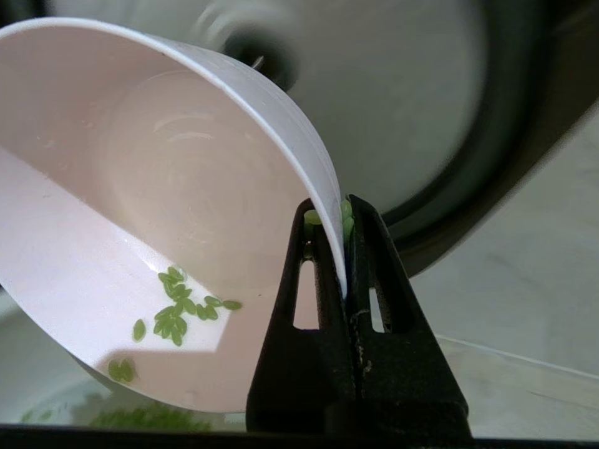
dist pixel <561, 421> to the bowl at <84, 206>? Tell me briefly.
Straight line: 56.4 cm.

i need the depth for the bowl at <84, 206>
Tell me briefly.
Somewhere near 18.2 cm.

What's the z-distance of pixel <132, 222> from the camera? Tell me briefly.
Roughly 19.2 cm from the viewpoint.

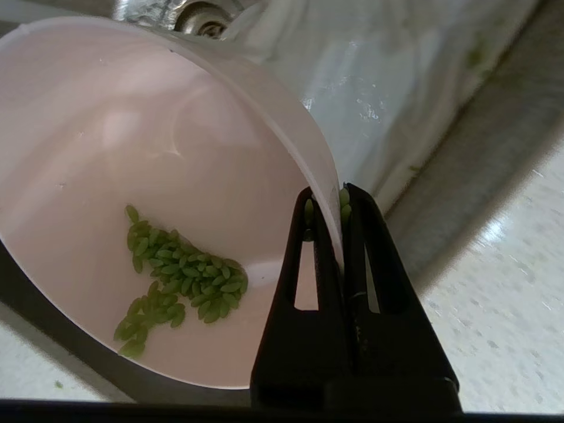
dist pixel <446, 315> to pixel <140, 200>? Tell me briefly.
Straight line: 17.0 cm.

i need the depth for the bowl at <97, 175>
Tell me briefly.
Somewhere near 18.8 cm.

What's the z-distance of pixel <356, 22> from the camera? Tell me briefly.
Roughly 34.4 cm from the viewpoint.

